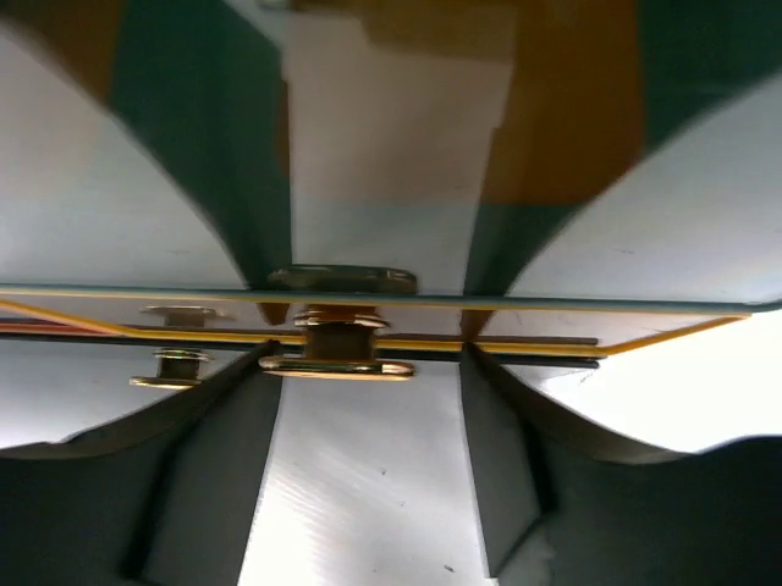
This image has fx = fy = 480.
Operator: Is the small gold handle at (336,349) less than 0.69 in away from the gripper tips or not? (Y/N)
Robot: N
